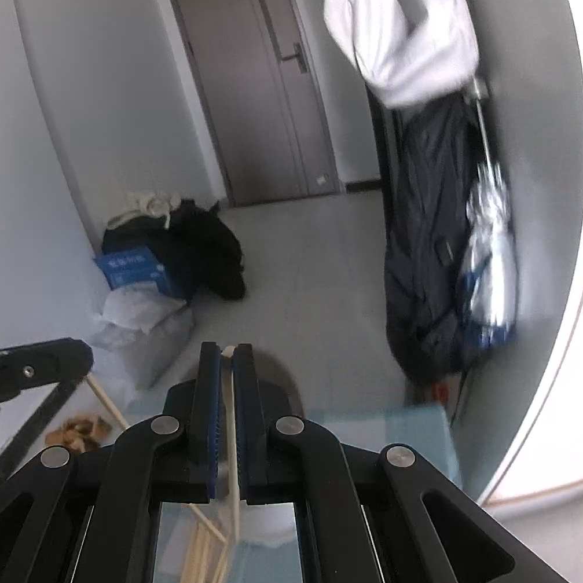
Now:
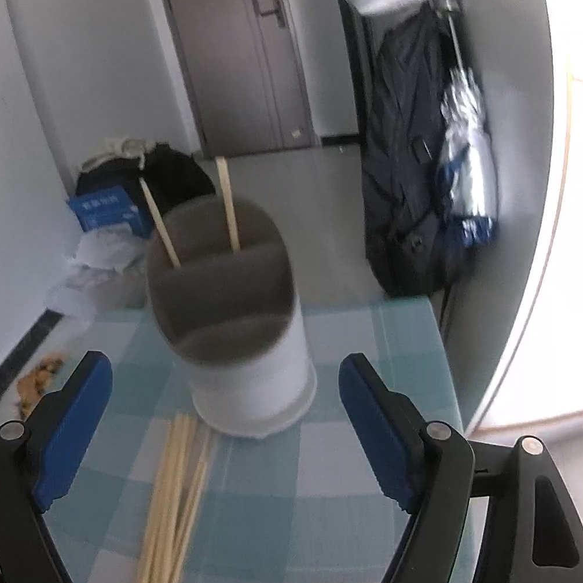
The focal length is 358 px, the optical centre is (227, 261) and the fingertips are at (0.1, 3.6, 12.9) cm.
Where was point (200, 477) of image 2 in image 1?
[221, 573]
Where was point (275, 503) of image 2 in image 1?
out of view
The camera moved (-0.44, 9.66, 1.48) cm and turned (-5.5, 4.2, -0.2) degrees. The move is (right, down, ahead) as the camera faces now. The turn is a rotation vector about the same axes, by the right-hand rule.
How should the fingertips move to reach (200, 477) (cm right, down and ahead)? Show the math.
Same point in image 1: (221, 573)
Lens distortion: too large to triangulate
Estimated depth ≈ 25.7 cm
Right of the camera ≈ -2.2 cm
Down from the camera ≈ 18.0 cm
From the fingertips = (right, down, depth) − fingertips = (-2.2, 18.0, 25.7) − (0.1, 3.6, 12.9) = (-2.3, 14.4, 12.8) cm
Is that point where the fingertips would close? no
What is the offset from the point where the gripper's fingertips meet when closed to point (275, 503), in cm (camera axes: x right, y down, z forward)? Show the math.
Same point in image 1: out of view, so can't triangulate
Estimated depth ≈ 22.5 cm
Right of the camera ≈ 3.7 cm
Down from the camera ≈ 18.4 cm
From the fingertips = (right, down, depth) − fingertips = (3.7, 18.4, 22.5) − (0.1, 3.6, 12.9) = (3.6, 14.8, 9.6) cm
Is that point where the fingertips would close? no
